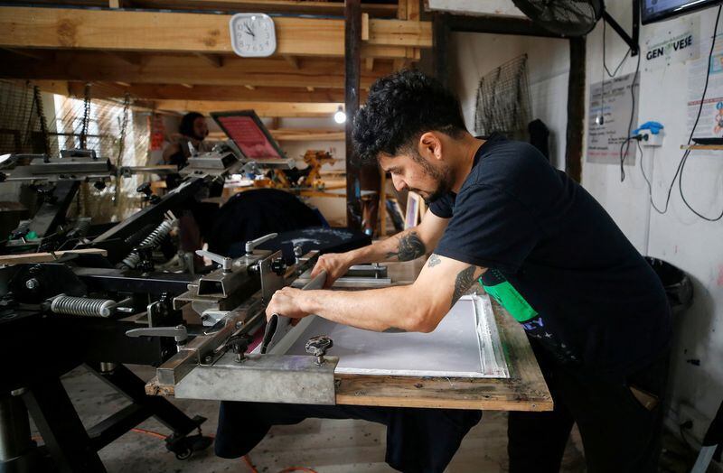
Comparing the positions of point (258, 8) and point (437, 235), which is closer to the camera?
point (437, 235)

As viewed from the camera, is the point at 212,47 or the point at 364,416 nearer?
the point at 364,416

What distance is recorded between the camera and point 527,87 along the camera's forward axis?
10.5 ft

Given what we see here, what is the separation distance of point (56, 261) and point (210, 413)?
4.45 feet

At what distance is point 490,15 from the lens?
8.73 feet

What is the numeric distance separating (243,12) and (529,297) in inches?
101

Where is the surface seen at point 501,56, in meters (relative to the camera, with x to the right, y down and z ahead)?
(1.16, -1.49, 3.80)

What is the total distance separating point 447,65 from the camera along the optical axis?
2.88 m

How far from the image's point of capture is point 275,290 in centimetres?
127

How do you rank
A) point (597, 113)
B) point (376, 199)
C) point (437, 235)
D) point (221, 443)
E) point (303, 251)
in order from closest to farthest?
1. point (221, 443)
2. point (437, 235)
3. point (303, 251)
4. point (597, 113)
5. point (376, 199)

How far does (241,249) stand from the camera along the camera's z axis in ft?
6.79

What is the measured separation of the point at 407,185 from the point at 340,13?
2.06 m

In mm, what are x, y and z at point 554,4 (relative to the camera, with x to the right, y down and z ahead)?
(830, -997, 1973)

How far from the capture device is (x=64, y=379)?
107 inches

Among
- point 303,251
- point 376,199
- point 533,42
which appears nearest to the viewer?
point 303,251

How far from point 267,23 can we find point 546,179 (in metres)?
2.24

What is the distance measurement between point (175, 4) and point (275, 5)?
610mm

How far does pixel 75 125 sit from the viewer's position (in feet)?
13.8

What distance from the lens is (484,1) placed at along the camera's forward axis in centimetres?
254

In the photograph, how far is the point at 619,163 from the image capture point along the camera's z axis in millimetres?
2254

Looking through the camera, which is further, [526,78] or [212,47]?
[526,78]

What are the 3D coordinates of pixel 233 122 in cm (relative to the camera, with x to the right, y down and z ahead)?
(-64, -57, 229)

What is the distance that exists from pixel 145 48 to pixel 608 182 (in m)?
2.69
